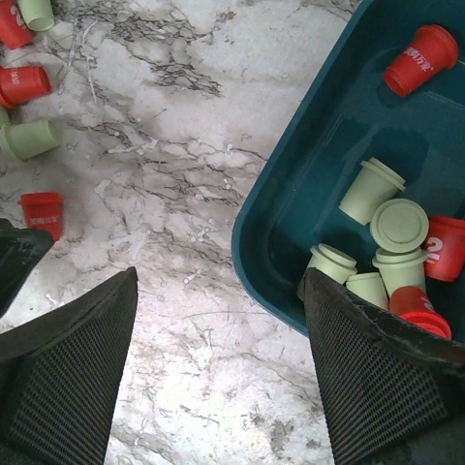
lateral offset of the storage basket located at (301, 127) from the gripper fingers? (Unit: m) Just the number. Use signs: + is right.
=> 0.057
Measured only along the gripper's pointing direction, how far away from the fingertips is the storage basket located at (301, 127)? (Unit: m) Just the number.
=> 0.140
